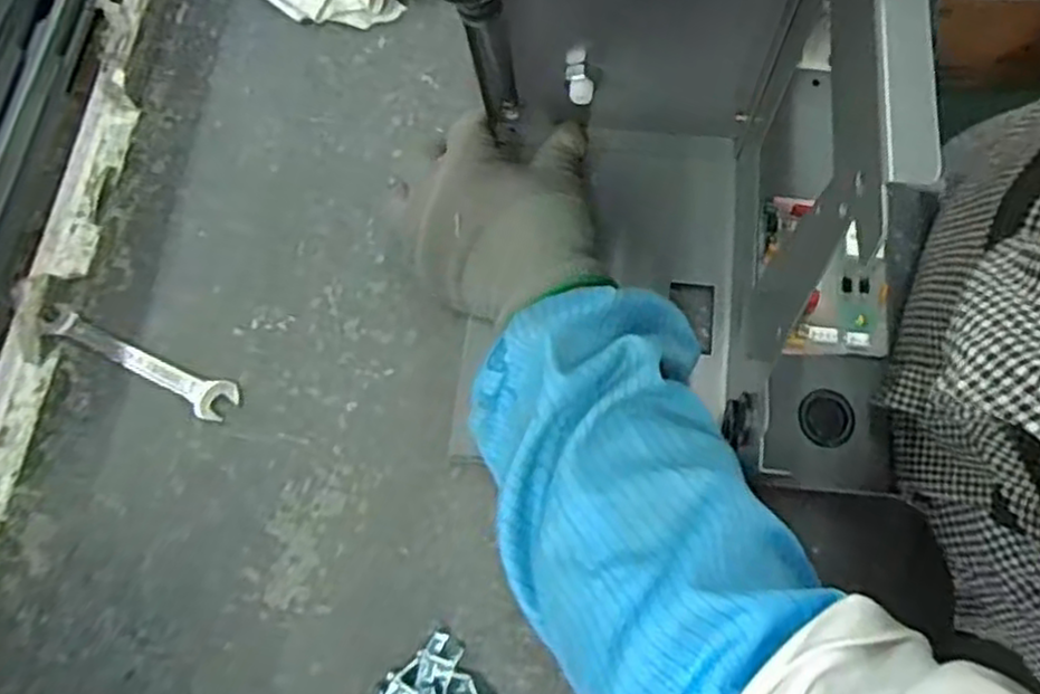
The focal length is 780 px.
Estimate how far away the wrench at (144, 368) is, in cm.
42.9
